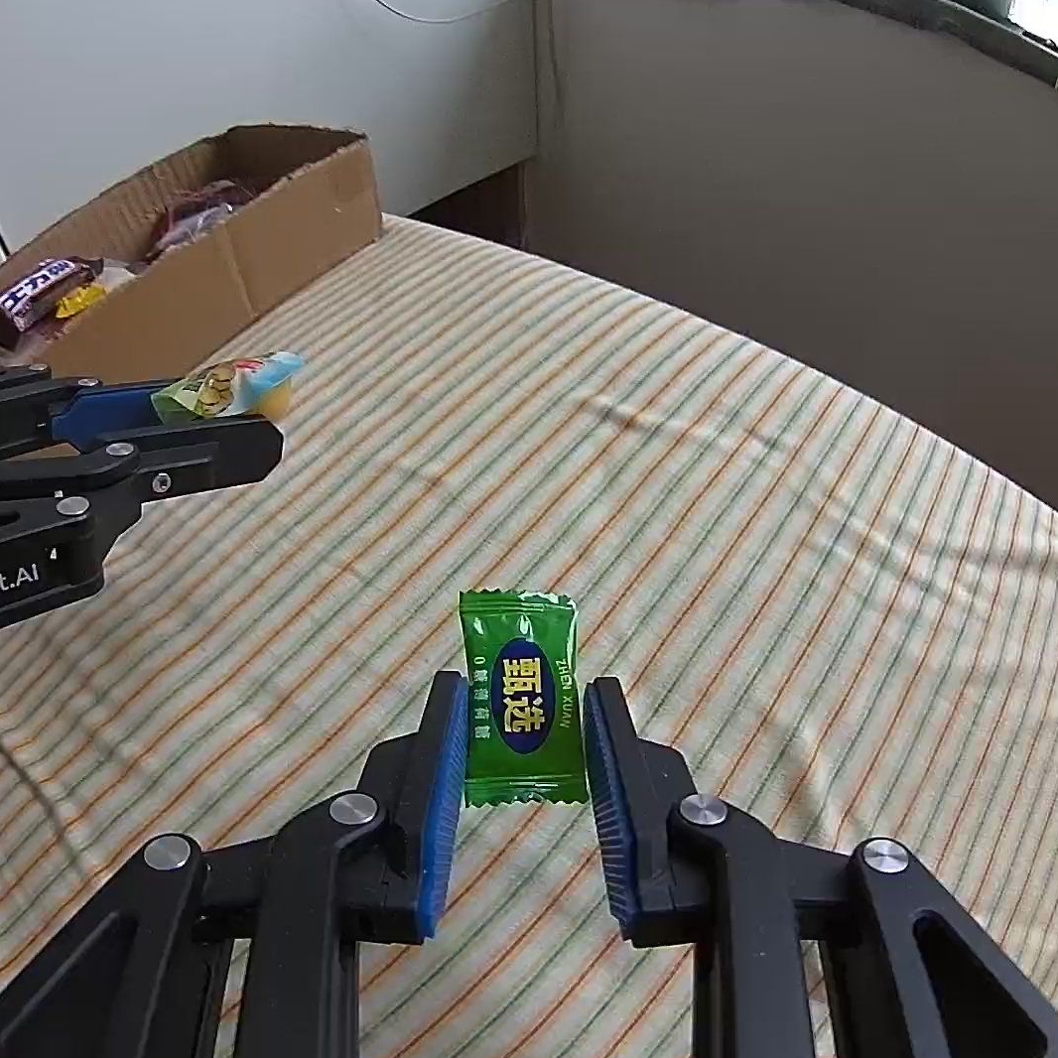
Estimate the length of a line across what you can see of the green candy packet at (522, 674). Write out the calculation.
True size ≈ 4.3 cm
Edges: (520, 591), (526, 800)
Apparent size = sqrt((526 - 520)^2 + (800 - 591)^2) = 209 px
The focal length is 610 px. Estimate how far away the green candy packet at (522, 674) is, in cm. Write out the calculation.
Distance from the camera = focal length * true size / apparent size = 610 * 4.3 / 209 = 12.6 cm
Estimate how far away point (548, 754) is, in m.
0.112
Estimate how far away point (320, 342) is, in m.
0.258
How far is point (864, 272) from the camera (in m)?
0.522
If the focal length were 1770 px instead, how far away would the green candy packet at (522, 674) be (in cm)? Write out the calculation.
Distance from the camera = focal length * true size / apparent size = 1770 * 4.3 / 209 = 36.4 cm
